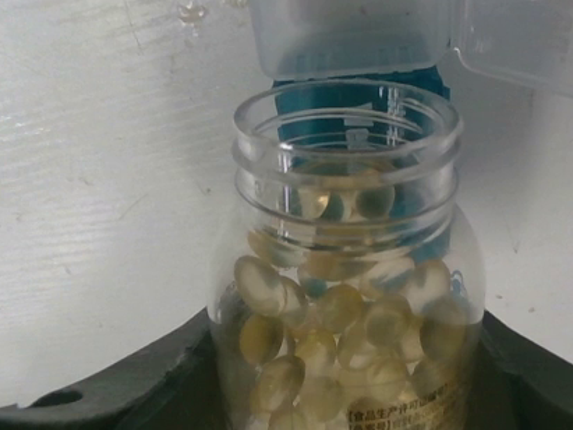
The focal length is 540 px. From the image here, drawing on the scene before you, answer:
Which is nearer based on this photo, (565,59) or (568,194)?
(565,59)

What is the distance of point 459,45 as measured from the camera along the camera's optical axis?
13.1 centimetres

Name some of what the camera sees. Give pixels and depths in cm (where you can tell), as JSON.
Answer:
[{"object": "teal-blue container", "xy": [347, 98], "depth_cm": 10.7}, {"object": "clear uncapped bottle", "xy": [347, 307]}]

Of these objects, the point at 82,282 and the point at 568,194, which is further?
the point at 82,282

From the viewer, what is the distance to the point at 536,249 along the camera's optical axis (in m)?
0.177

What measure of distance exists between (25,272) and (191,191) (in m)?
0.076

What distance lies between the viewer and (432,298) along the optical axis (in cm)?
8.9

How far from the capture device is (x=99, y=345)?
23.3cm

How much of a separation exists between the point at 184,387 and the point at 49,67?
0.097 metres

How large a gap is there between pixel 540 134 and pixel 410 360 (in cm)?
9.1

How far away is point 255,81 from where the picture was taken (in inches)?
5.61

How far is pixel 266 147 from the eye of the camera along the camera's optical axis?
0.090 meters

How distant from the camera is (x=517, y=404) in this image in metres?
0.073

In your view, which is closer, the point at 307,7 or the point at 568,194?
the point at 307,7

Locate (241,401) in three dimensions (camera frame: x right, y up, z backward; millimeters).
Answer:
(-8, -34, -98)

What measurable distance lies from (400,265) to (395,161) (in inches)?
0.67

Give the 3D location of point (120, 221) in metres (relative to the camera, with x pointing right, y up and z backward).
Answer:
(-0.053, -0.002, -0.182)

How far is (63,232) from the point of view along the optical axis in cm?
18.7
